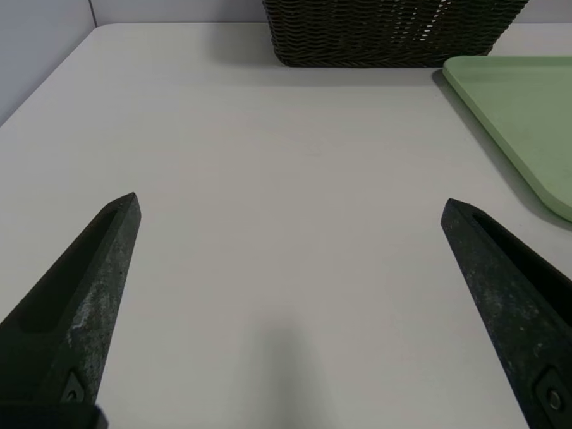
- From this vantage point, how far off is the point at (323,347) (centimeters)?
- Depth: 19.9 cm.
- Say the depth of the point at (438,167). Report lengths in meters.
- It's about 0.319 m away.
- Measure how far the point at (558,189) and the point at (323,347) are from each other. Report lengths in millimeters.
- approx 217 mm
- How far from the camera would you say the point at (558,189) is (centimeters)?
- Looks like 29.9 cm.
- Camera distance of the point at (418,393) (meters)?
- Approximately 0.184 m.
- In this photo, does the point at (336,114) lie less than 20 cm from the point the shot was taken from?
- No
